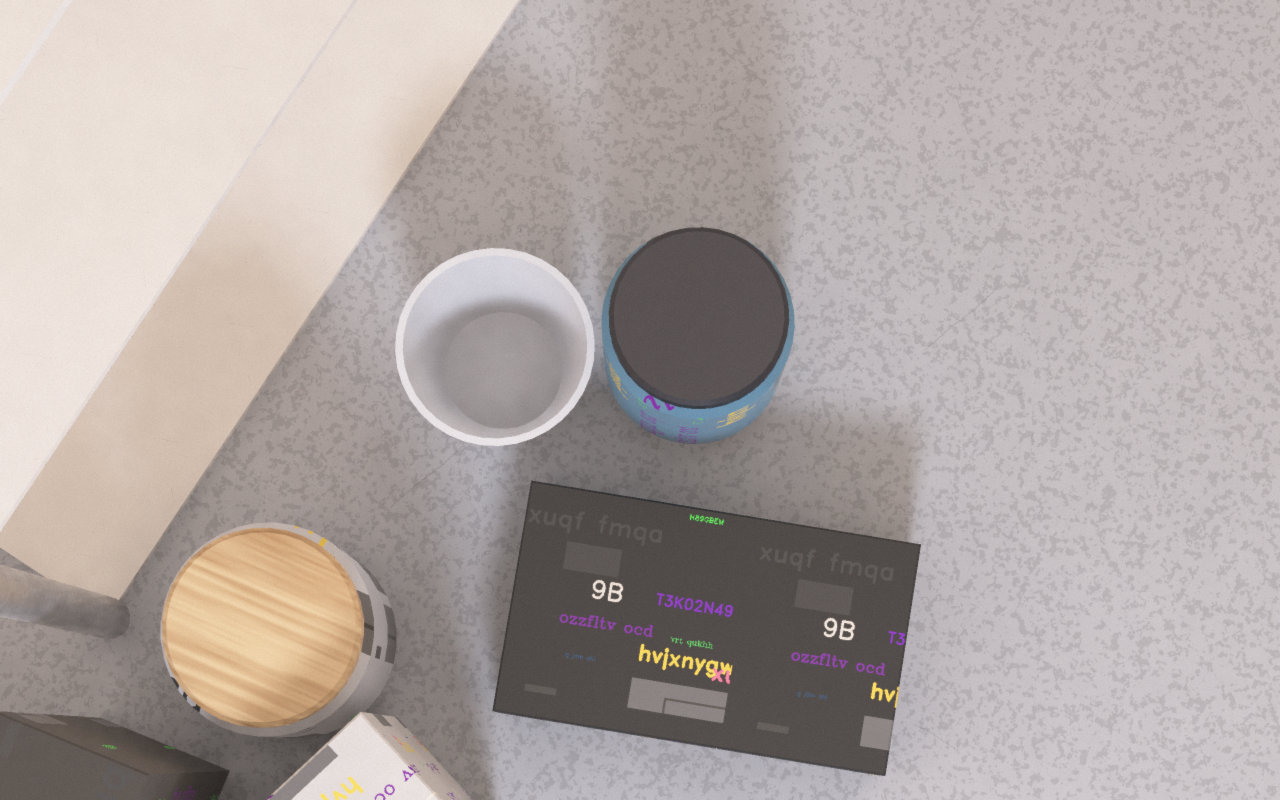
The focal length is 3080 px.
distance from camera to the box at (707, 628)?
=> 126 cm.
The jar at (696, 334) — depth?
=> 120 cm.
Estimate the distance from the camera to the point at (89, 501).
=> 131 cm.
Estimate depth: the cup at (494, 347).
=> 132 cm.
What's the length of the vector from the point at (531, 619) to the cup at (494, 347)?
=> 13 cm.
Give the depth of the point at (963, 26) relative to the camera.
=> 134 cm.
